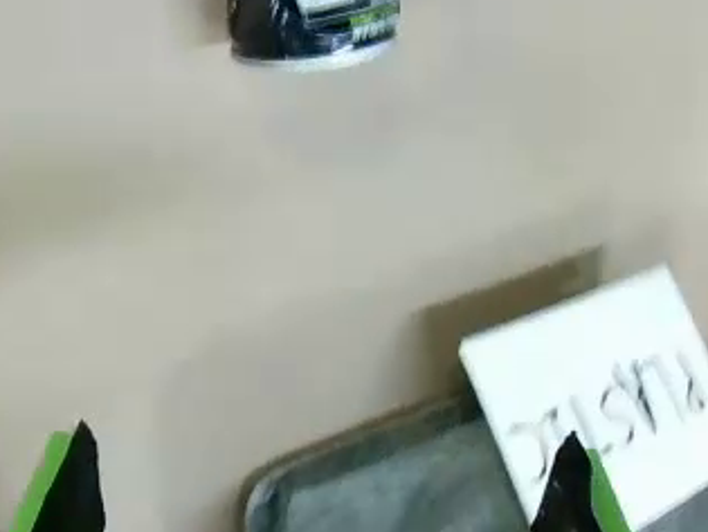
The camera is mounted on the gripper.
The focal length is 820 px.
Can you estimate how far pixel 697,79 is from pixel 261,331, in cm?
Roughly 26.2 cm.
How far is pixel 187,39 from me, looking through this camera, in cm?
About 24.9 cm.
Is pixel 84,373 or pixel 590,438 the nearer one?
Closer: pixel 84,373
